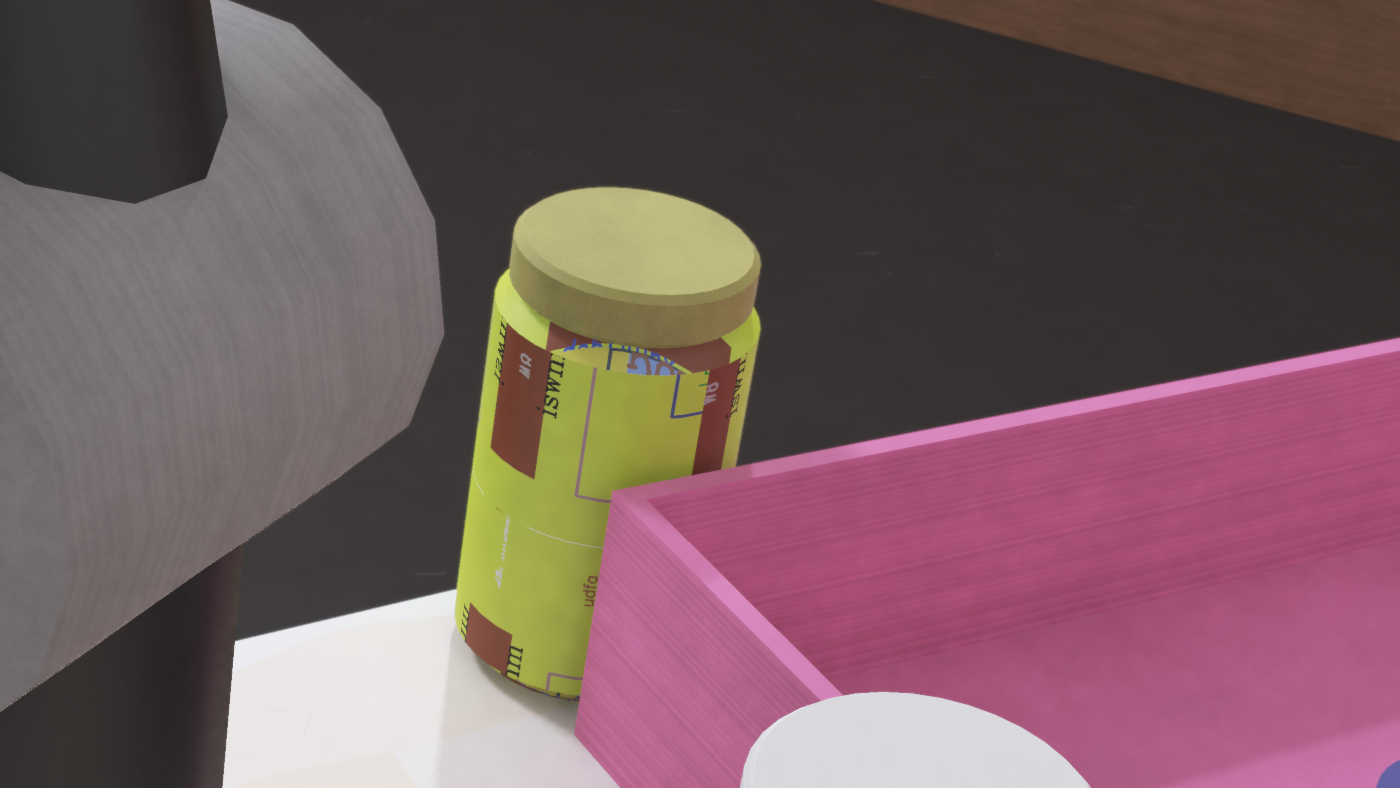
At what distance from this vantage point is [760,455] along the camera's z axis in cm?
241.5

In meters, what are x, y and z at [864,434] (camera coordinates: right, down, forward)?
(0.142, 0.035, 2.473)

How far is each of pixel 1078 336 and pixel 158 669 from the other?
7.348ft

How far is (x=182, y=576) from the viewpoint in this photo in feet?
1.59

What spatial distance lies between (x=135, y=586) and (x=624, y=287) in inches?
9.90

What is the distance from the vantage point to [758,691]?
66.8 centimetres

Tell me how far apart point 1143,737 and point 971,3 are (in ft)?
8.64

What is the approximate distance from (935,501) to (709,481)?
3.03 inches

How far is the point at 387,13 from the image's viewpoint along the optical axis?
10.273 feet

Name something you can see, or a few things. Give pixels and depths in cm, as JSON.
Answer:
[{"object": "jar", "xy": [595, 407], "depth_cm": 71.1}]

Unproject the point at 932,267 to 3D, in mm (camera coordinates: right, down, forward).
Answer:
(225, -123, 2781)

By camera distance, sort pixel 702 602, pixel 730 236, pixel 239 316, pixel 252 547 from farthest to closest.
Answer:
pixel 252 547
pixel 730 236
pixel 702 602
pixel 239 316

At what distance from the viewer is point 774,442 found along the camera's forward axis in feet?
8.00

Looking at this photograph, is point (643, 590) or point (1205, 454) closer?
point (643, 590)

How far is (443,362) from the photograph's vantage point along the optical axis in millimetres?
2473

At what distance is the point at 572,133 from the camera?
9.608ft

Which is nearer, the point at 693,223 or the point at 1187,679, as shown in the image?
the point at 693,223

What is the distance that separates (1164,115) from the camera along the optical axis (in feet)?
10.53
